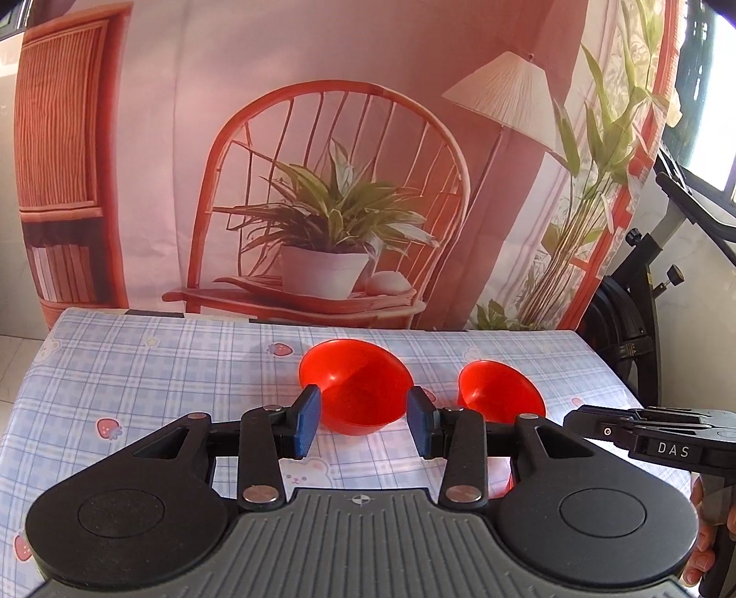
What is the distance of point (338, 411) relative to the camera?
33.9cm

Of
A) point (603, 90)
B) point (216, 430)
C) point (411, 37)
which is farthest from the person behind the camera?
point (603, 90)

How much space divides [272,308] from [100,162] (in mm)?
344

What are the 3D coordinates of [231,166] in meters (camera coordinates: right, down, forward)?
(-0.162, -0.178, 0.381)

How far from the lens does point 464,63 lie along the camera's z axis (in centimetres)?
35.6

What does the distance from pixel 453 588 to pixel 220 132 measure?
443mm

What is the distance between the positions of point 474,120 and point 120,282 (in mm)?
561

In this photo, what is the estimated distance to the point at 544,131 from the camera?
44.0 centimetres

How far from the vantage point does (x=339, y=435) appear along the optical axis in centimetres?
31.8

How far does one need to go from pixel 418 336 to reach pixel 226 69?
434 millimetres

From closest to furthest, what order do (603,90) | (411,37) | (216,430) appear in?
(216,430) → (411,37) → (603,90)

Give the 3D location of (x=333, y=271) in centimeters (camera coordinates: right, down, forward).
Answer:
(-4.2, -5.8, 51.4)

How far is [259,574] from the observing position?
0.039m

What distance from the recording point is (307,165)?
0.408 metres

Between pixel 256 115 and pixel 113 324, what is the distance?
1.015ft

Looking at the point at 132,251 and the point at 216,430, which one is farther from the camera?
the point at 132,251

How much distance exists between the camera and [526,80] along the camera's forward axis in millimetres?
381

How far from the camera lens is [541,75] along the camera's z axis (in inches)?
14.83

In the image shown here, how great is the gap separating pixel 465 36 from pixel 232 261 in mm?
452

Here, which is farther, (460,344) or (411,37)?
(460,344)

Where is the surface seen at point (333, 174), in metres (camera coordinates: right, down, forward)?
(-0.037, -0.176, 0.424)

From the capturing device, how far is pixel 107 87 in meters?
0.259

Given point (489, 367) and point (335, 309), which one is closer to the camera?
point (489, 367)
